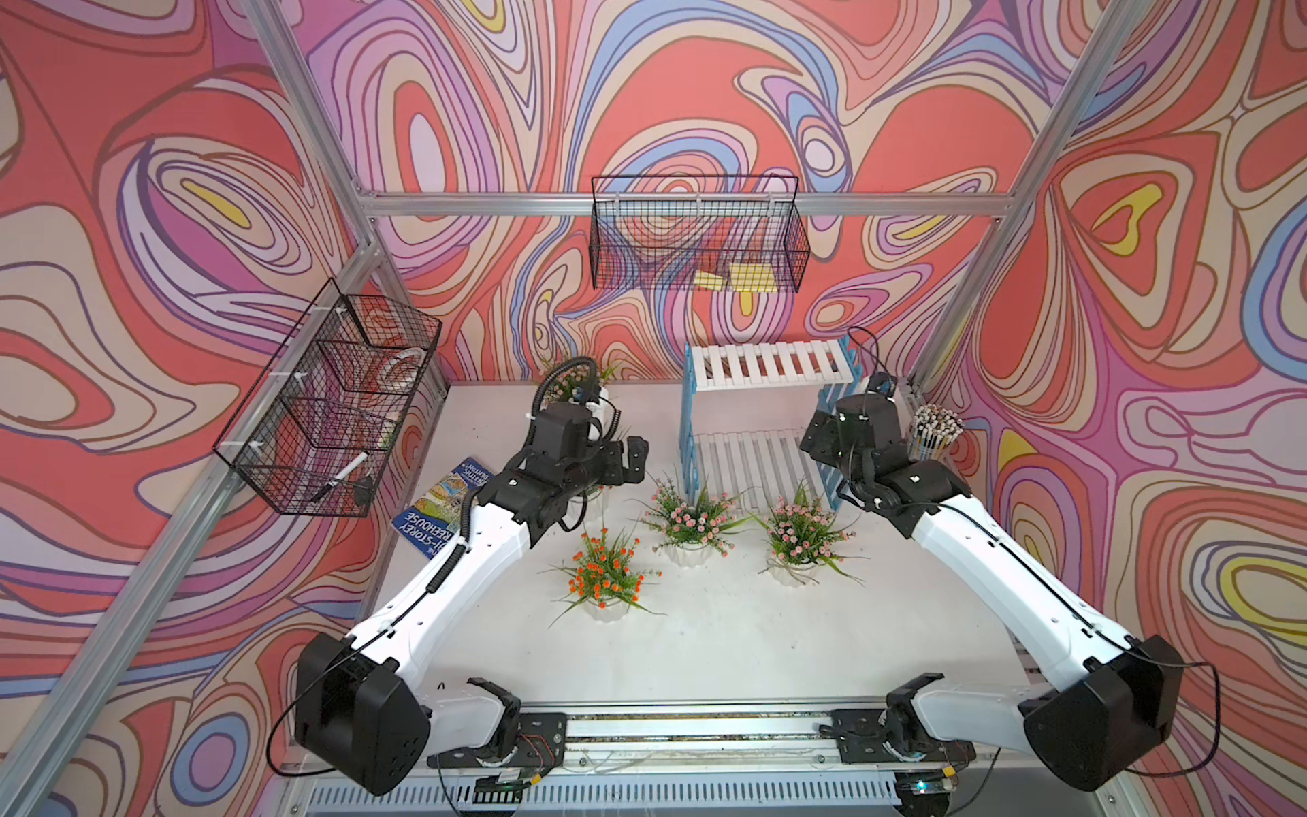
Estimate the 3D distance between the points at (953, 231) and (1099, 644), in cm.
83.6
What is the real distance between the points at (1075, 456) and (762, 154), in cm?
72.0
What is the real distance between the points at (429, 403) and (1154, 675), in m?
1.285
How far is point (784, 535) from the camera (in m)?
0.809
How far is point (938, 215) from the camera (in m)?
0.963
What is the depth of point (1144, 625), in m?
0.691
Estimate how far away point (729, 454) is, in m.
1.073
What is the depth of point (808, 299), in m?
1.110
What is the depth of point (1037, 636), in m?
0.441
